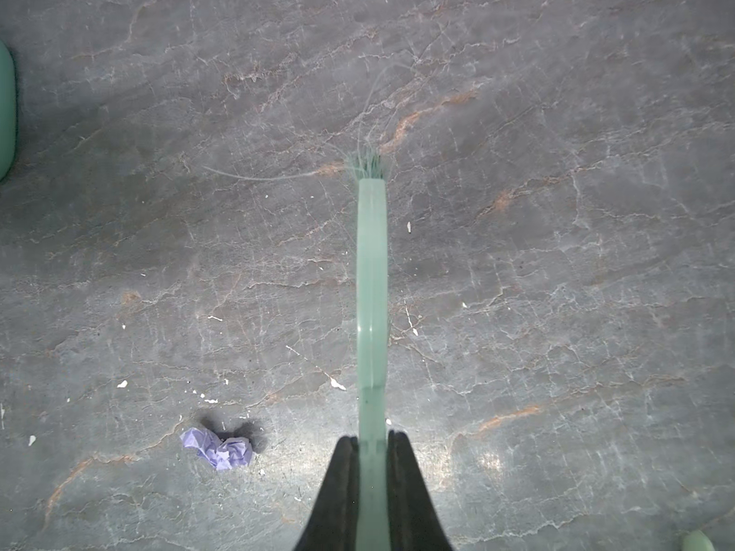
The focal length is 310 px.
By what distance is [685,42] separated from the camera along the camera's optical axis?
26.1 centimetres

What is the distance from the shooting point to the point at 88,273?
0.330 m

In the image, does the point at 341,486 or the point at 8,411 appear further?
the point at 8,411

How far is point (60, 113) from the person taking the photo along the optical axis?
35.1 cm

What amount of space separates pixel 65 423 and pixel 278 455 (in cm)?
23.2

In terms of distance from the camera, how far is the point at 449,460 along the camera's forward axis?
26.4 centimetres

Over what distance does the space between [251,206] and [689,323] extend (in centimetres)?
39.2

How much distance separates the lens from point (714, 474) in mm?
235

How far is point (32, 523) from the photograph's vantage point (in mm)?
317

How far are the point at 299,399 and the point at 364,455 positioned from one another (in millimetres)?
223

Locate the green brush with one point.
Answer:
[372,286]

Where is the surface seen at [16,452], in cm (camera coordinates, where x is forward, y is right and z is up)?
(32.6, -36.8, -17.4)

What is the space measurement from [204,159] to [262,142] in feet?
0.212

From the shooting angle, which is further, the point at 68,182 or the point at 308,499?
the point at 68,182

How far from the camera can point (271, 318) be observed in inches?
11.68

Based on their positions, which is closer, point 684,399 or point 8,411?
point 684,399

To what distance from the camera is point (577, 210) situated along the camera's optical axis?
264 mm

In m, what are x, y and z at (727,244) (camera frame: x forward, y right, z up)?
(0.246, 0.290, 0.024)
